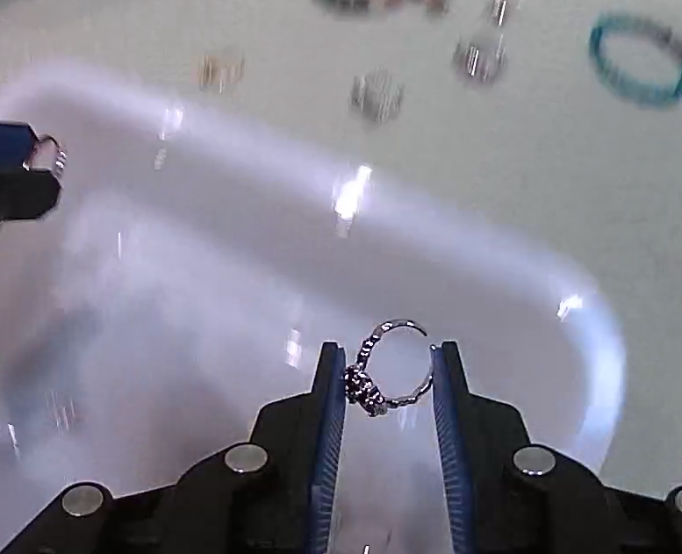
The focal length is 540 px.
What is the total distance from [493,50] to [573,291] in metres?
0.158

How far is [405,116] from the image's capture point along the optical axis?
0.253 meters

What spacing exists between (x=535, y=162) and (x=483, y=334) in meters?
0.100

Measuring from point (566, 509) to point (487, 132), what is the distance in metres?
0.206

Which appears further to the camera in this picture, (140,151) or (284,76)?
(284,76)

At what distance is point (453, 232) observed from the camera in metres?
0.168

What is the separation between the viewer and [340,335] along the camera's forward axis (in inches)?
8.99

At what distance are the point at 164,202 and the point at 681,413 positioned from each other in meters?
0.235

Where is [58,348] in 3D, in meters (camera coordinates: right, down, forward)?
(-0.145, 0.039, 0.254)

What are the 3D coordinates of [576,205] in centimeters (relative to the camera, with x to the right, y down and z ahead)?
(10.4, -3.1, 22.6)

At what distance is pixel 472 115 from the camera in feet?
0.812

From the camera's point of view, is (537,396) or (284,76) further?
(284,76)

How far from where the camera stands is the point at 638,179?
22.4 centimetres

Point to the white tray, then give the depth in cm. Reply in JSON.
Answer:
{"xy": [229, 152], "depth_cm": 19.0}

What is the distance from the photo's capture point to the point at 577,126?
23.7cm

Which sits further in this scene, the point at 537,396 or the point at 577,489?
the point at 537,396

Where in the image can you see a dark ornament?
(364,386)

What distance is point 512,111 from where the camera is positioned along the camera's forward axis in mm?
244

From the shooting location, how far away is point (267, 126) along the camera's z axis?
264 mm
